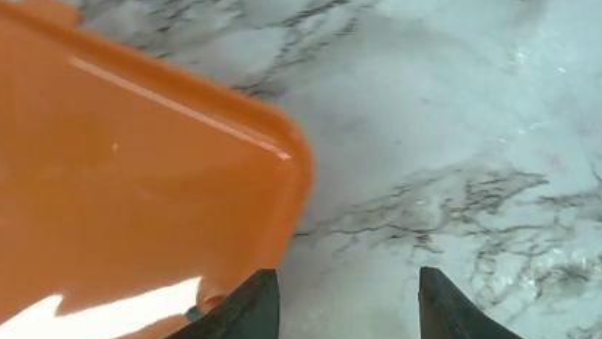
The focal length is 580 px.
fingertip-to-lid at x=92, y=190 distance ... 126 millimetres
